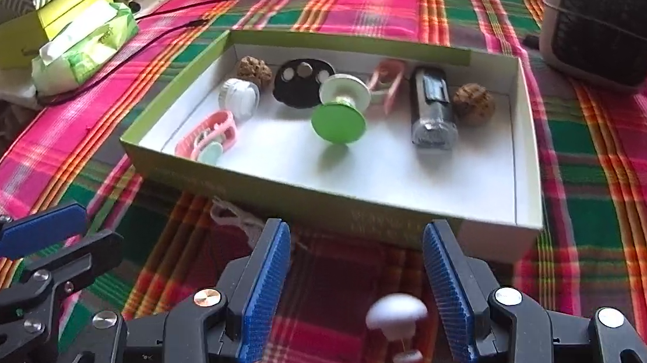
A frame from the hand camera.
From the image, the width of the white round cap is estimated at three centimetres.
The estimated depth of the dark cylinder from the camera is twenty-two centimetres.
